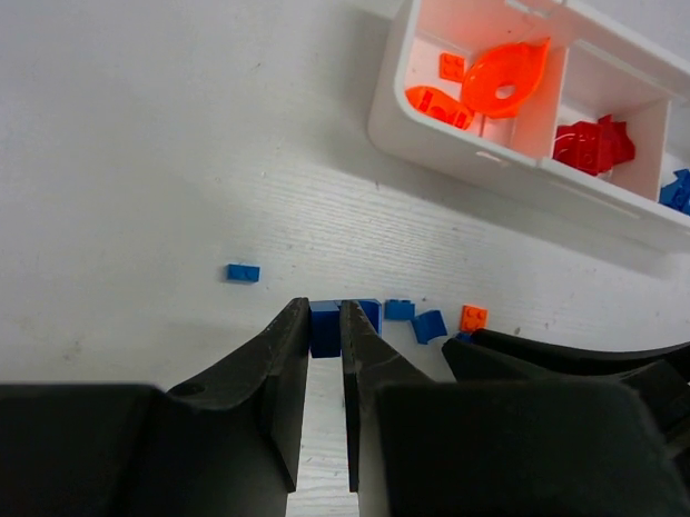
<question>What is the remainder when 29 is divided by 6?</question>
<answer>The remainder is 5, because 6 times 4 is 24 and 29 minus 24 is 5.</answer>
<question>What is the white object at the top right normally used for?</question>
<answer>Storing and sorting small items.</answer>
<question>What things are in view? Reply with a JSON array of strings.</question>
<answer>["black gripper", "blue plastic bricks", "orange plastic pieces", "red plastic pieces", "white divided bin", "white tabletop"]</answer>
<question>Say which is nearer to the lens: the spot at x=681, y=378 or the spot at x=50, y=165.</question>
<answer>Comparing the spot at x=681, y=378 and the spot at x=50, y=165, the smaller distance from the camera belongs to the spot at x=681, y=378.</answer>
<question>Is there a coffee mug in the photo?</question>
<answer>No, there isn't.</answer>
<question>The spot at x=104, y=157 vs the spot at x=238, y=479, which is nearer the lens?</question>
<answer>Weighing the spot at x=104, y=157 against the spot at x=238, y=479 for camera distance, the nearer is the spot at x=238, y=479.</answer>
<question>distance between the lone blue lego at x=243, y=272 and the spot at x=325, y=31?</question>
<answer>Between the lone blue lego at x=243, y=272 and the spot at x=325, y=31, the distance is 14.8 cm.</answer>
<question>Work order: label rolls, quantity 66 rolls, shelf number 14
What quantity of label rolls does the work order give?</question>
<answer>The work order gives a quantity of 66 rolls.</answer>
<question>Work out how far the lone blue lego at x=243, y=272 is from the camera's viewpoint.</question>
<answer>The range from the camera to the lone blue lego at x=243, y=272 is 22.0 cm.</answer>
